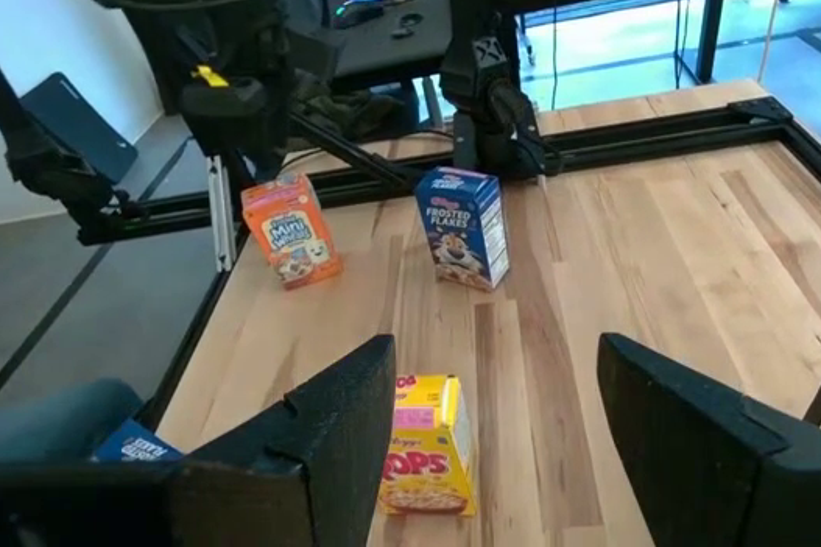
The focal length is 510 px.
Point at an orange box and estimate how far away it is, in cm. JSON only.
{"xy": [284, 218], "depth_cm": 54.9}
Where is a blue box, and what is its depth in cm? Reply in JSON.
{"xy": [131, 444], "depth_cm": 32.8}
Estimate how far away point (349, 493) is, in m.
0.075
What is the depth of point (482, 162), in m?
0.699
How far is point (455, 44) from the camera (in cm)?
59.4
